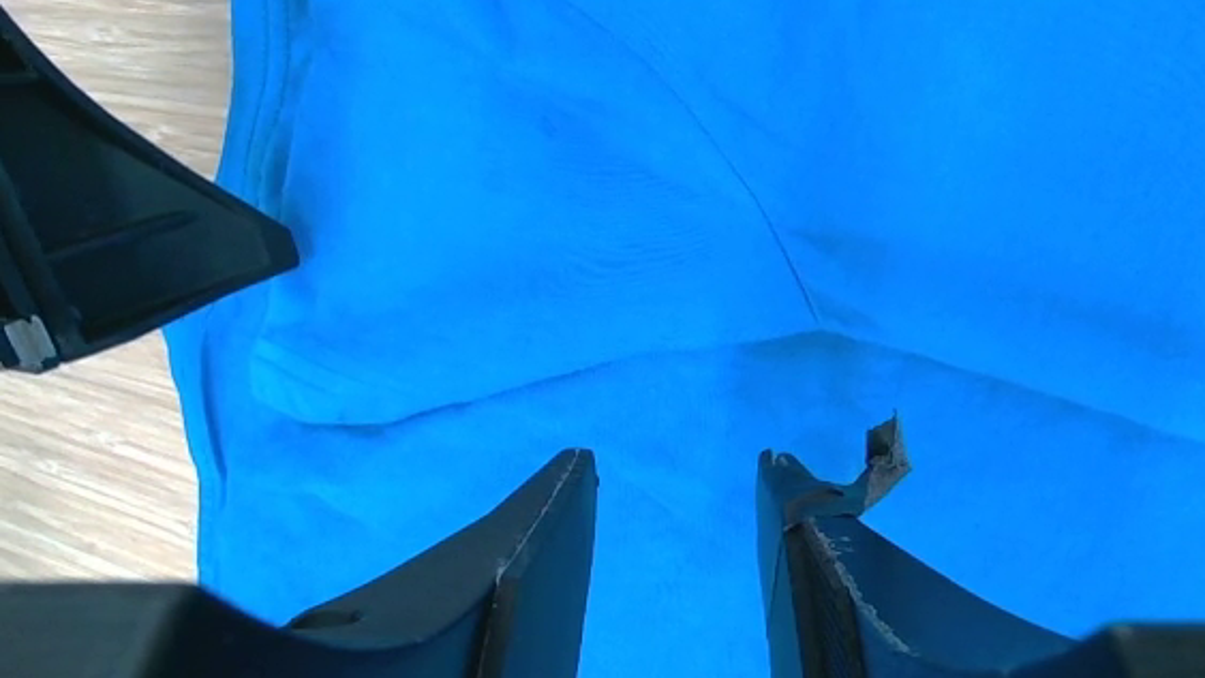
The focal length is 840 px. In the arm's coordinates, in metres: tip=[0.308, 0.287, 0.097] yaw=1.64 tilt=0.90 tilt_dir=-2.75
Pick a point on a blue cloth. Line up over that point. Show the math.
Blue cloth: pixel (677, 170)
Going straight down, the gripper lands at: (786, 435)
Offset right in the image ≈ -0.028 m
Offset up in the image ≈ 0.070 m
Image right, in the arm's axes = (cos(yaw), sin(yaw)) = (cos(1.64), sin(1.64)) = (-0.069, 0.998)
Image up, in the arm's axes = (-sin(yaw), cos(yaw)) = (-0.998, -0.069)
Move = offset right × image right + offset up × image up = -0.028 × (-0.069, 0.998) + 0.070 × (-0.998, -0.069) = (-0.068, -0.033) m
Target = tip + move = (0.308, 0.287) + (-0.068, -0.033) = (0.240, 0.254) m
Distance to move = √((-0.068)² + (-0.033)²) = 0.076 m
Lined up already (within 0.02 m)? 0.076 ≥ 0.02, so no
